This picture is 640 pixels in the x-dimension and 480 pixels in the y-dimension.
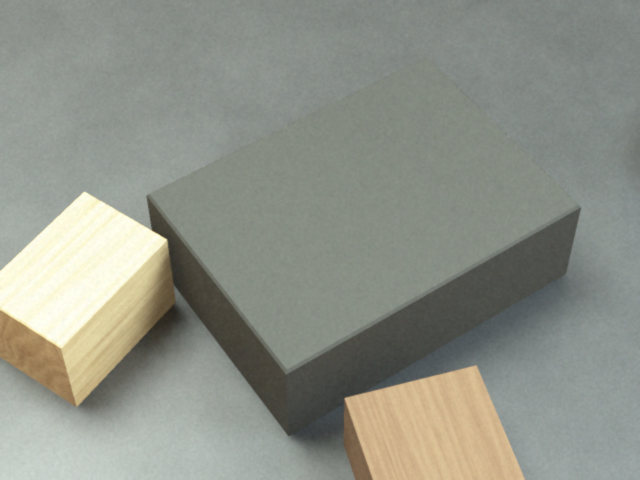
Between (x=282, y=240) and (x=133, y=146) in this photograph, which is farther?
(x=133, y=146)

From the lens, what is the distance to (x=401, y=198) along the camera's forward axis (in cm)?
43.1

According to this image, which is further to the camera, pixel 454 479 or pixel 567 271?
pixel 567 271

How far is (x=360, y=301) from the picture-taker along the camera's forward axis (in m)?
0.41

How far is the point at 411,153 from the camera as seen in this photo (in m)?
0.44

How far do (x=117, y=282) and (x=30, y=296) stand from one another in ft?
0.09

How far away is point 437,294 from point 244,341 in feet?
0.19

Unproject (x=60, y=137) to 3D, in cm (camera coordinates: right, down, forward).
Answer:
(-9.3, -3.7, 49.7)

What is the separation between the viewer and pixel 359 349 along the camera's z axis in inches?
16.08

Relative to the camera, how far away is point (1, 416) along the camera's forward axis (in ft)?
1.40

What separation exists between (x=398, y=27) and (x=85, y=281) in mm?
179

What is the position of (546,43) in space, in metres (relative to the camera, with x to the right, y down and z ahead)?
(0.086, -0.074, 0.526)

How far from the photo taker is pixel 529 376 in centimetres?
43.4

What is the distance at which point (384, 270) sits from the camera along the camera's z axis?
41.4cm

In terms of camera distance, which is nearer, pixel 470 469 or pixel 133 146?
pixel 470 469

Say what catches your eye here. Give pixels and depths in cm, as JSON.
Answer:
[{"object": "box", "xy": [361, 239], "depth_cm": 42.2}]

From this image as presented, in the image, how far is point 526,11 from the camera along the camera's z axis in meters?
0.54

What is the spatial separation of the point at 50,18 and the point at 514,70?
0.585 feet
